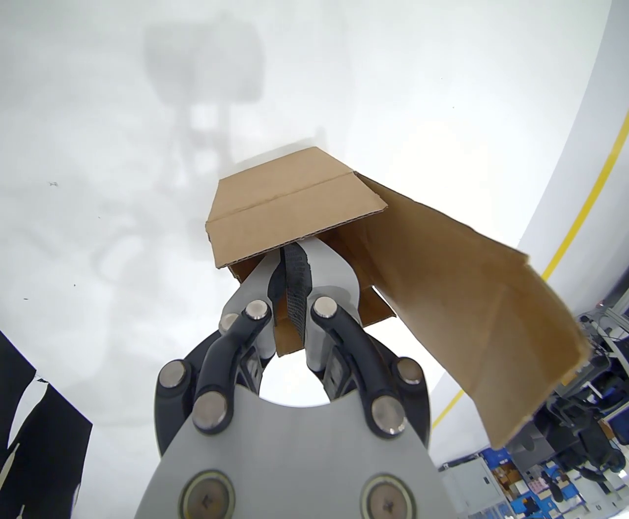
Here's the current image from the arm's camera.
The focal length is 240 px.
Operator: How far are the point at [484, 442] and the point at [460, 491] from each other in cm?
Robot: 98.9 centimeters.
Operator: Depth reading at the point at [484, 442] in cm?
Robot: 392.3 centimeters.
Operator: Which is the more faraway one, the point at [460, 491] or the point at [53, 310]?
Robot: The point at [460, 491].
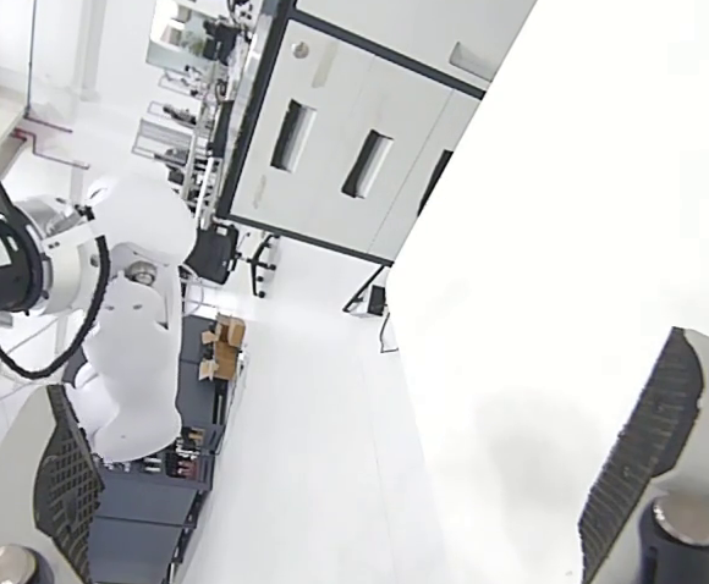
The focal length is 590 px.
Operator: How far are the point at [37, 120] and the point at [179, 126] from each other in cm?
Robot: 173.5 centimeters.
Operator: Depth reading at the point at [179, 126] in cm?
Robot: 609.3 centimeters.
Operator: Which is the more faraway one, the point at [37, 120] or the point at [262, 359]?
Robot: The point at [37, 120].
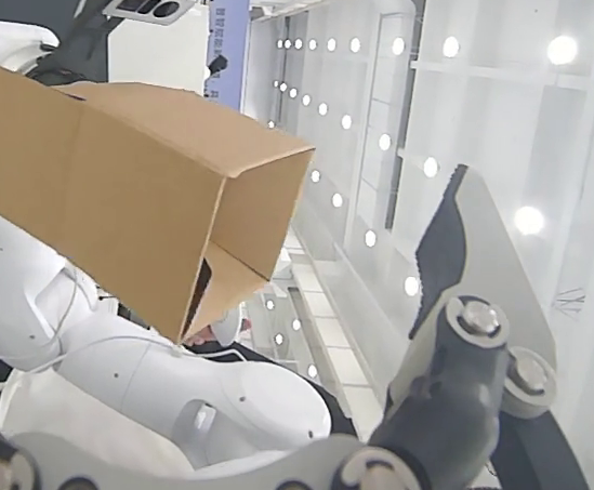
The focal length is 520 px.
Operator: How far are the blue board located at [227, 27] and the point at [555, 100] from each other in cm?
Robot: 413.2 centimeters.
Operator: Depth reading at the blue board located at [227, 27] in cm?
Robot: 698.4 centimeters.
Operator: Which is the more faraway one, the point at [484, 148] or the point at [399, 422]?
Robot: The point at [484, 148].
